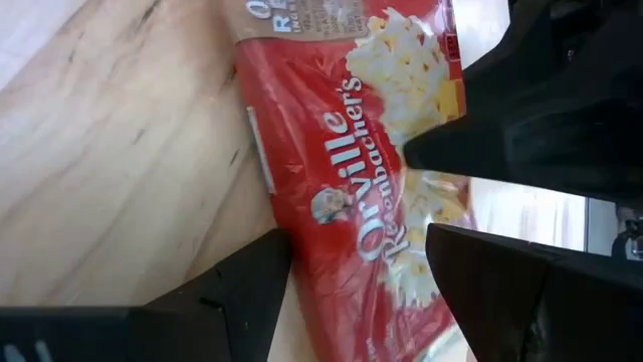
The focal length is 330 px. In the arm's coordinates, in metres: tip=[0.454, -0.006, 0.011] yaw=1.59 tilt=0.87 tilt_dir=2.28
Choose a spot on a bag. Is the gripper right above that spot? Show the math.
Bag: at (347, 241)
Where the gripper would land: (354, 240)
Gap right in the picture ≈ -0.012 m
Gap up in the picture ≈ 0.000 m
Picture right, in the arm's axes = (cos(yaw), sin(yaw)) = (cos(1.59), sin(1.59)) = (-0.019, 1.000)
Picture up, in the arm's axes = (-sin(yaw), cos(yaw)) = (-1.000, -0.019)
Move = gap right * picture right + gap up * picture up = -0.012 * (-0.019, 1.000) + 0.000 * (-1.000, -0.019) = (0.000, -0.012) m
Target = tip + move = (0.454, -0.006) + (0.000, -0.012) = (0.454, -0.018) m
Distance to move = sqrt(0.000^2 + (-0.012)^2) = 0.012 m
Lined up (within 0.02 m)? 0.012 < 0.02, so yes
